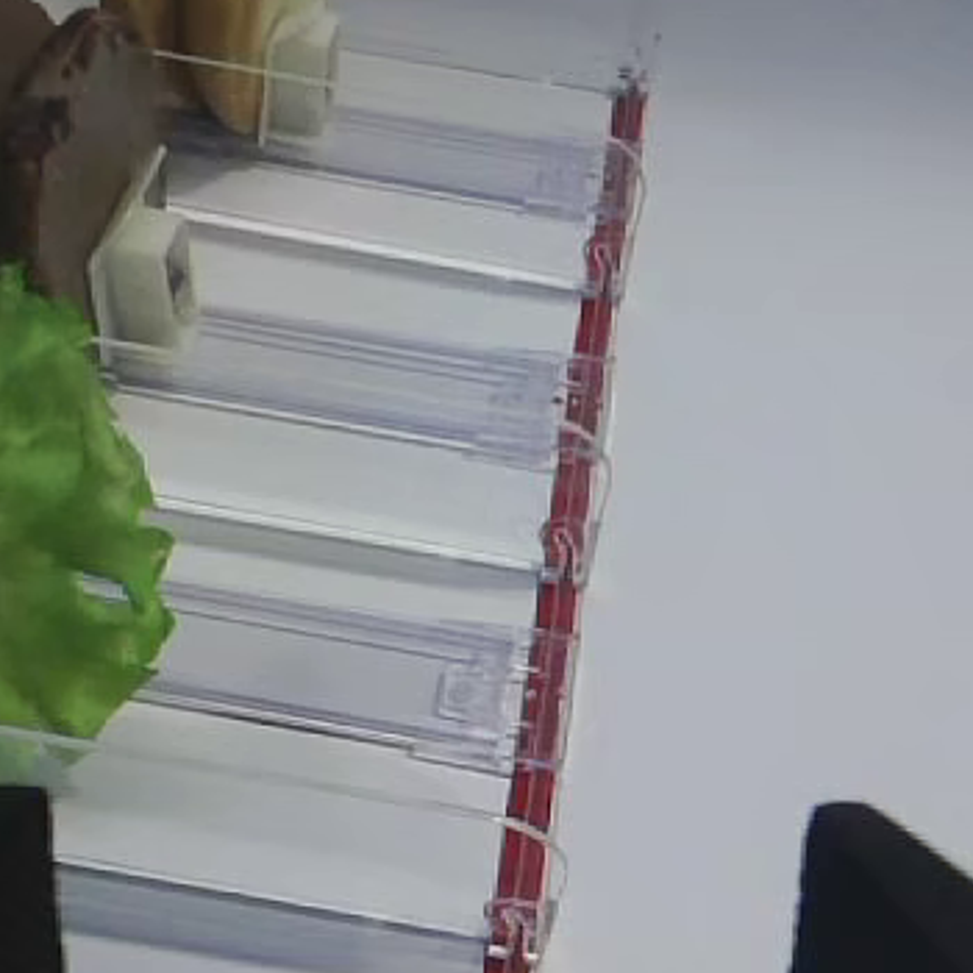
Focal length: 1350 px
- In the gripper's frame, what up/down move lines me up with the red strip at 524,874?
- down by 11.0 centimeters
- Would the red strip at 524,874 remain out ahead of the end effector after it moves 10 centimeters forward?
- yes
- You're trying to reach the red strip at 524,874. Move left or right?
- right
